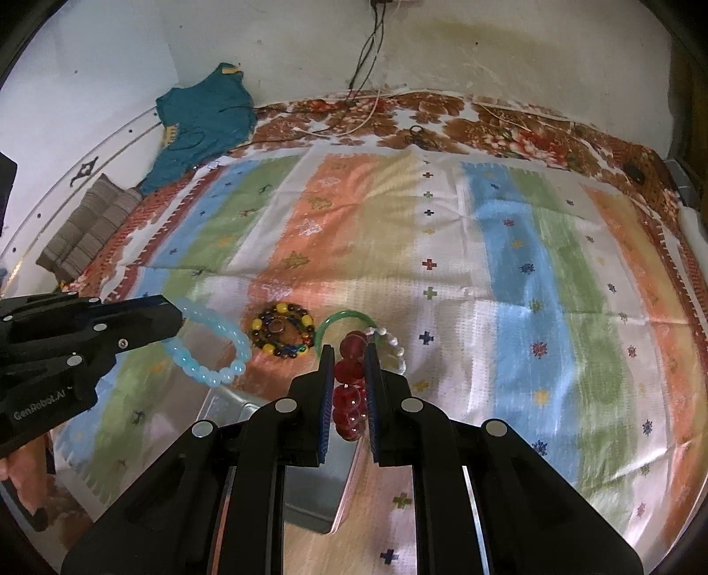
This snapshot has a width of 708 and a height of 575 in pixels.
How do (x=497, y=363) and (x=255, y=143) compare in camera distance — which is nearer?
(x=497, y=363)

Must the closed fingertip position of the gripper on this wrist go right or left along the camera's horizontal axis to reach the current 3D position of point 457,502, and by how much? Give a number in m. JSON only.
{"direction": "right", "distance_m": 0.022}

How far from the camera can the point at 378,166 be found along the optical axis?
1.726 feet

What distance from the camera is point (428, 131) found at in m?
0.622

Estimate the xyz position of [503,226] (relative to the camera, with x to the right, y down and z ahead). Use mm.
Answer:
(243, -102, 386)

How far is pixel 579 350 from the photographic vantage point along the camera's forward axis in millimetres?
244

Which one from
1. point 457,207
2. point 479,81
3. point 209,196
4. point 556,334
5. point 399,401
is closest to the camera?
point 399,401

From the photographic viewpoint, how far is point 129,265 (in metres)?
0.436

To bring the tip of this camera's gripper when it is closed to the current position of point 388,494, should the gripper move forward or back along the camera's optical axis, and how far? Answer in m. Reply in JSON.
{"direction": "forward", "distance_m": 0.059}

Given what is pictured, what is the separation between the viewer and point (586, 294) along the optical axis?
289 mm

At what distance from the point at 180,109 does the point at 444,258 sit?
111.2 centimetres

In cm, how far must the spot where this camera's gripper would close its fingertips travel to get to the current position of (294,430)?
6.2

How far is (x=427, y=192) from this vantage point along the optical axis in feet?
1.489

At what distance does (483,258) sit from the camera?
34.7cm

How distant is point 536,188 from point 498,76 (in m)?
0.497

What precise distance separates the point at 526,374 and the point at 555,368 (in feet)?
0.138

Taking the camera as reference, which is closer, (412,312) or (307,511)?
(307,511)

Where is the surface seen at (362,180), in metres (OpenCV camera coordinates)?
(0.017, -0.210, 0.497)

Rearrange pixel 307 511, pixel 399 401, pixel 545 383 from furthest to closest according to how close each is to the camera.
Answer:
pixel 545 383 → pixel 307 511 → pixel 399 401

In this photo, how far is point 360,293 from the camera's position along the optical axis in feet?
1.083

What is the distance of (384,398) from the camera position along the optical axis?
83 mm

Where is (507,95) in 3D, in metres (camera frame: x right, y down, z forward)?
(0.511, -0.642, 0.619)

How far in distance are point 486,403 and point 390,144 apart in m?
0.598

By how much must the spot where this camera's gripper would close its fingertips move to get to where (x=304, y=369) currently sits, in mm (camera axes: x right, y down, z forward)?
(-55, 51, 159)

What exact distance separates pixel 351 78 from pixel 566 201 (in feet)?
2.551

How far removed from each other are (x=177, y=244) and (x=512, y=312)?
578 millimetres

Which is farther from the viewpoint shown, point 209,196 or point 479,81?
point 479,81
